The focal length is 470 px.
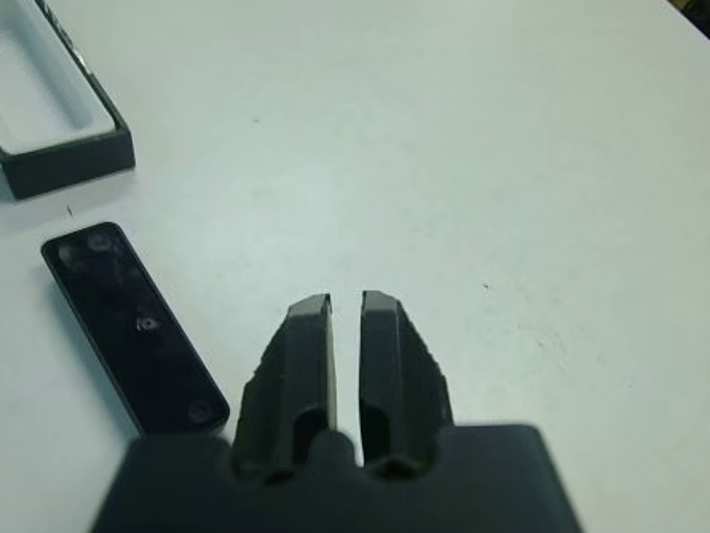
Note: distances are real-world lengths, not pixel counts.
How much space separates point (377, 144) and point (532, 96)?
13.4cm

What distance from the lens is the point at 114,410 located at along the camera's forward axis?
0.16 m

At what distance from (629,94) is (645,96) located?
1.7cm

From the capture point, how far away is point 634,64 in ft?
1.32

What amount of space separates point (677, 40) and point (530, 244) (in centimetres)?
32.9

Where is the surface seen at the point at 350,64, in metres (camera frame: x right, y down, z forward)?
(-0.003, -0.119, 0.299)

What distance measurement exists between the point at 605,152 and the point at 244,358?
0.905 feet

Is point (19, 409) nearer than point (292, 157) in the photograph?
Yes

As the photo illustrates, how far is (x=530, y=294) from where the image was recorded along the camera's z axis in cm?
24.2

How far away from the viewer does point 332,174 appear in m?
0.25

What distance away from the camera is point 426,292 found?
0.22 metres

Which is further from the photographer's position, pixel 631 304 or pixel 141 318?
pixel 631 304

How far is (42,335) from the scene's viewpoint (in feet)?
0.54

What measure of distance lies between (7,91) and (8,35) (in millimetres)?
34

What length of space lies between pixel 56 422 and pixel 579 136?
0.33 m

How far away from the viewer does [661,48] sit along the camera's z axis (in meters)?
0.43

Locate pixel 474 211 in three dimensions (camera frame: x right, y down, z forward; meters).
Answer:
(0.065, -0.029, 0.263)

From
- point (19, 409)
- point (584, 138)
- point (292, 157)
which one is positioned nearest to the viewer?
point (19, 409)

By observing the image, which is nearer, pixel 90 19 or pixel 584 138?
pixel 90 19

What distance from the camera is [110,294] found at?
16.6 cm

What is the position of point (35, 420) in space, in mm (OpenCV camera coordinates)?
(-106, 51, 150)

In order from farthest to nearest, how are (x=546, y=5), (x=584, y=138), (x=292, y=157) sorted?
(x=546, y=5) → (x=584, y=138) → (x=292, y=157)

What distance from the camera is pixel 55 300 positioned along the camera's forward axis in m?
0.17
